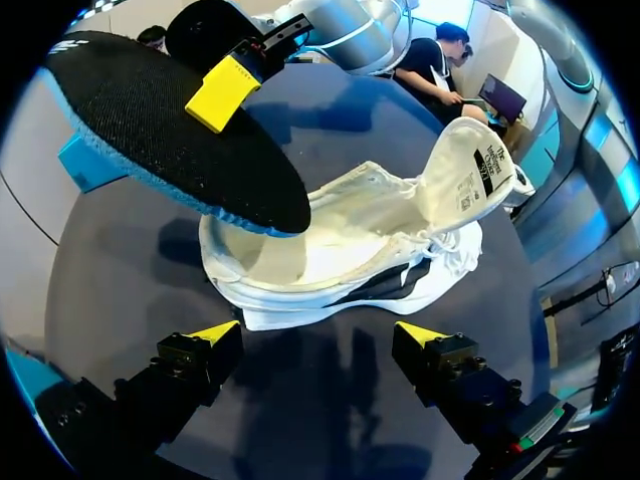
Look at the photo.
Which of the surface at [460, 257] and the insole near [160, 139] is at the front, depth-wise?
The insole near [160, 139]
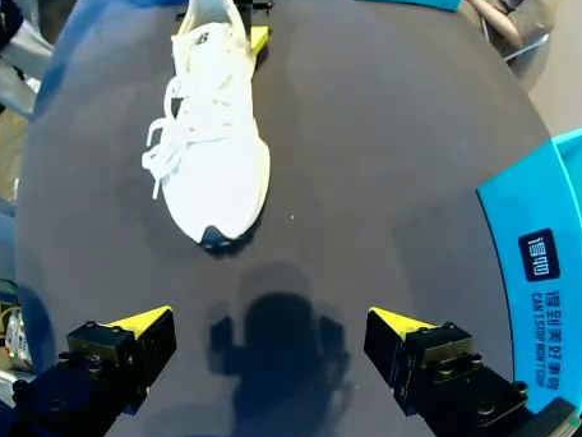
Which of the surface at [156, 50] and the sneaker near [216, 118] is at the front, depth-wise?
The sneaker near [216, 118]
